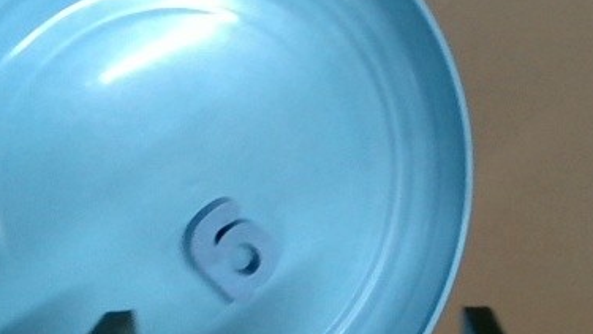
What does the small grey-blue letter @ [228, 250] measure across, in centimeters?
2.3cm
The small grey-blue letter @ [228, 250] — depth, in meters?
0.201m
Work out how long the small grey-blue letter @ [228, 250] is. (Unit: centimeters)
3.3cm
